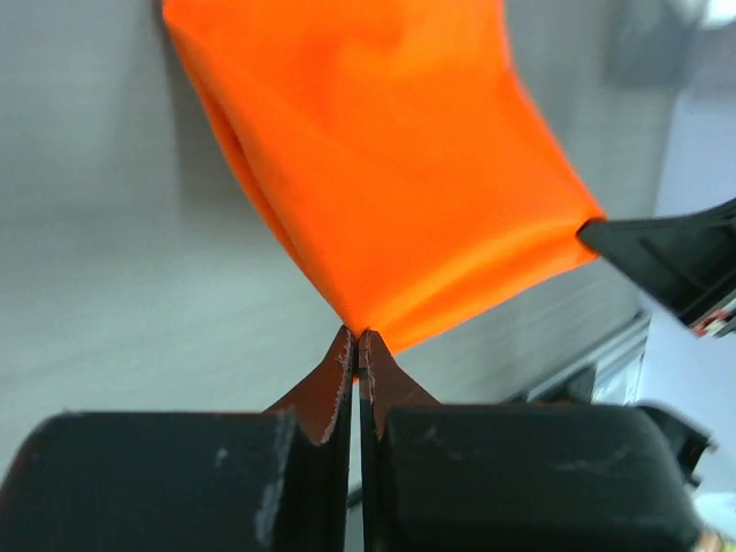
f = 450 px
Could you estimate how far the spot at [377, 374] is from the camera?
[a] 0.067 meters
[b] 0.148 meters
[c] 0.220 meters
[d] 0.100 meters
[d]
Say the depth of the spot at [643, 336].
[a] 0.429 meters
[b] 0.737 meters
[b]
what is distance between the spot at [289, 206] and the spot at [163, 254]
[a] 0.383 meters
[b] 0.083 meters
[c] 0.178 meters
[b]
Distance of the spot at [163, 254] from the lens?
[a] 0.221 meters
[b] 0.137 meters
[a]
